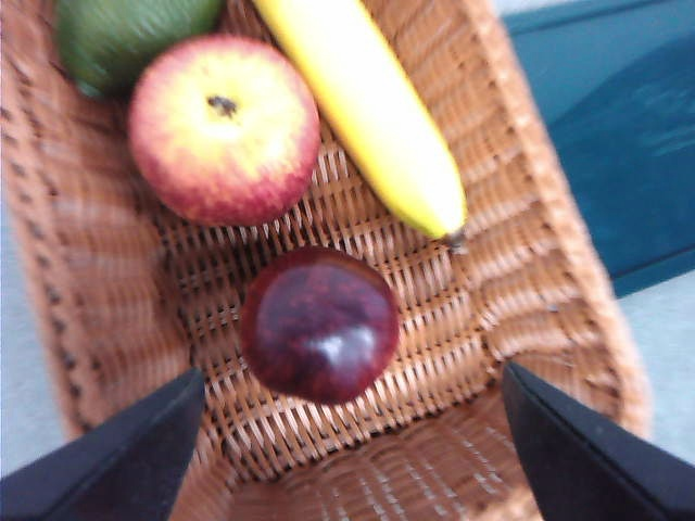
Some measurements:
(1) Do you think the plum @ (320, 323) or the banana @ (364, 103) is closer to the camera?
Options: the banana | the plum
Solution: the plum
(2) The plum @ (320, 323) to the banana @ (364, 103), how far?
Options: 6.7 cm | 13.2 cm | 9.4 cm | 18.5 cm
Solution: 9.4 cm
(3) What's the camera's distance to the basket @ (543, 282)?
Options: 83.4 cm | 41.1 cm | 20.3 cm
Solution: 20.3 cm
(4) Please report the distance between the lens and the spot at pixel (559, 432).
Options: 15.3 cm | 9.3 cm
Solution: 9.3 cm
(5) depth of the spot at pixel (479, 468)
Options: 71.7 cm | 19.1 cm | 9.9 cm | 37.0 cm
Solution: 19.1 cm
